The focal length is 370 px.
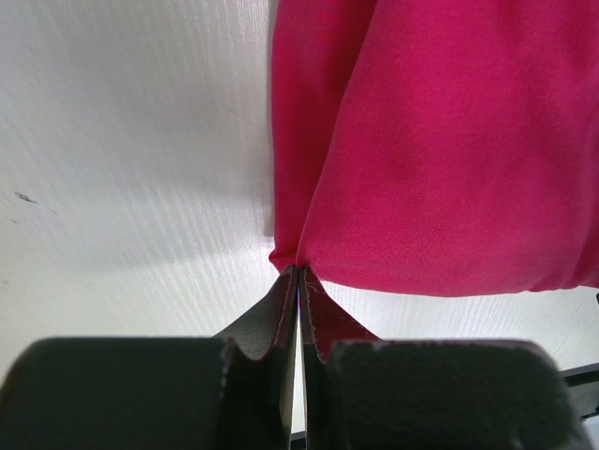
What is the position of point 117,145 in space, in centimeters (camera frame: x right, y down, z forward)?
(-7.0, -3.2, 13.8)

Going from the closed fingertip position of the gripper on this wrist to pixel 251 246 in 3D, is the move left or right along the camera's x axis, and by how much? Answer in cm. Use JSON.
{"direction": "left", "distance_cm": 2.4}

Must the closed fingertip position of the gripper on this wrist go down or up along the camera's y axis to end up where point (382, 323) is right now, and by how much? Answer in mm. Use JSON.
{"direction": "down", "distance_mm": 45}

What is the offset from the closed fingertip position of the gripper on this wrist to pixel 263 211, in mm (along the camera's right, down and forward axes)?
(-17, -26, 21)

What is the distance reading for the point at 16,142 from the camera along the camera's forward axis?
130mm

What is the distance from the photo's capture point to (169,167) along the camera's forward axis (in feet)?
0.48

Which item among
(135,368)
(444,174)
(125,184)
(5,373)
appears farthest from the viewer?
(5,373)

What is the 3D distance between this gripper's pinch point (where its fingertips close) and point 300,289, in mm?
33

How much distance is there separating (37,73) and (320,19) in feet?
0.30

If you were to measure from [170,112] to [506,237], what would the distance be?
13.5 centimetres

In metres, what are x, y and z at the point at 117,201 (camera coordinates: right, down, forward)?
(-0.077, -0.012, 0.152)

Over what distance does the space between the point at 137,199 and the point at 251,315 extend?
8.9cm

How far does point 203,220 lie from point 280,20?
8.8cm

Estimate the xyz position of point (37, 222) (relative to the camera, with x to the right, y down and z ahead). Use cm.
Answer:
(-11.0, -0.3, 15.1)

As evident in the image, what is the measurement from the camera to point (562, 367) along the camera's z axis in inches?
14.32

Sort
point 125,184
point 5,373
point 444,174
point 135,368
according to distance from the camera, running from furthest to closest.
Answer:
point 5,373, point 125,184, point 444,174, point 135,368

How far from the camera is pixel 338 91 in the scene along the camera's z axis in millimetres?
120

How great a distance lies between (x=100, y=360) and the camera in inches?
1.25

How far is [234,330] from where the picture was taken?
8.3 centimetres

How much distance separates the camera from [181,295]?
193 mm

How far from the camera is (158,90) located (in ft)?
0.42

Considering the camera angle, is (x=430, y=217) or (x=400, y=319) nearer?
(x=430, y=217)

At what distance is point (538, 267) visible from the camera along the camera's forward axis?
0.16 meters

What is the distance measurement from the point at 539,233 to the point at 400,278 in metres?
0.06

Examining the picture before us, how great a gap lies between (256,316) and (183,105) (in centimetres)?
8.5

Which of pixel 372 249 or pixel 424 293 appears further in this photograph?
pixel 424 293

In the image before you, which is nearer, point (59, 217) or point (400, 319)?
point (59, 217)
